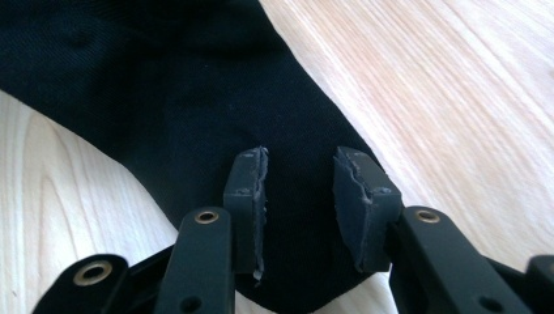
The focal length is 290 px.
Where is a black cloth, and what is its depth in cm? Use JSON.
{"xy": [171, 79], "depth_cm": 12.3}
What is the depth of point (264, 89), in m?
0.113
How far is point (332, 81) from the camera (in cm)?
13.6
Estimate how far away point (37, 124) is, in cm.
14.3
